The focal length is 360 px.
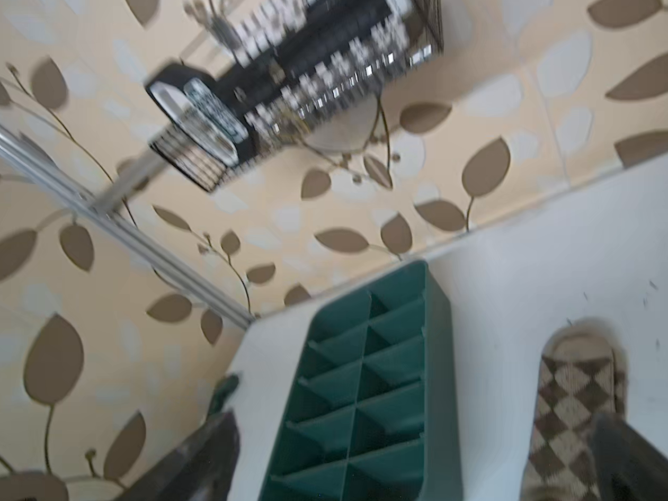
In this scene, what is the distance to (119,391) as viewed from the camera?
85.1 cm

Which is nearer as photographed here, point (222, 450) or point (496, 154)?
point (222, 450)

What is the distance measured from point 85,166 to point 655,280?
991 mm

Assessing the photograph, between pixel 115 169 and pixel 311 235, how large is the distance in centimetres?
39.8

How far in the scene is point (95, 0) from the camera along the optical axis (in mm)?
582

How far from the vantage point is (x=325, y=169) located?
2.145ft

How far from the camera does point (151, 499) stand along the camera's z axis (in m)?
0.08

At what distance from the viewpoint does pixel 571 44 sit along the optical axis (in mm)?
397

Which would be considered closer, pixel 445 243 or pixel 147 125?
pixel 445 243

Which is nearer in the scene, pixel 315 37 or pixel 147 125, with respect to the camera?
pixel 315 37

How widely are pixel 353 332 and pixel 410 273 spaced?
12.2 cm

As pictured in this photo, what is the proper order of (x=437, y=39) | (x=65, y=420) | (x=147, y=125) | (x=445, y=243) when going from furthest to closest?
(x=65, y=420) > (x=147, y=125) > (x=445, y=243) > (x=437, y=39)

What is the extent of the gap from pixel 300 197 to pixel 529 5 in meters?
0.48

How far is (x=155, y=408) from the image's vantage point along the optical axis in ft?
2.90

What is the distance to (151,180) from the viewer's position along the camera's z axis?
2.629 feet

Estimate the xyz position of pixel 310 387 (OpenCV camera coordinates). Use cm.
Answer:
(-2.7, 19.0, 56.3)

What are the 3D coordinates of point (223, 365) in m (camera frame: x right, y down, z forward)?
(-0.264, 0.272, 1.013)

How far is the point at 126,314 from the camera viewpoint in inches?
35.52

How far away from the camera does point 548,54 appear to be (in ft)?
1.36

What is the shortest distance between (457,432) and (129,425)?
2.317ft

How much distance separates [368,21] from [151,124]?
0.52 meters

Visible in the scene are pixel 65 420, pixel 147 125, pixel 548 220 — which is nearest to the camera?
pixel 548 220

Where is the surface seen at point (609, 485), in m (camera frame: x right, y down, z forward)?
(0.068, 0.055, 0.079)
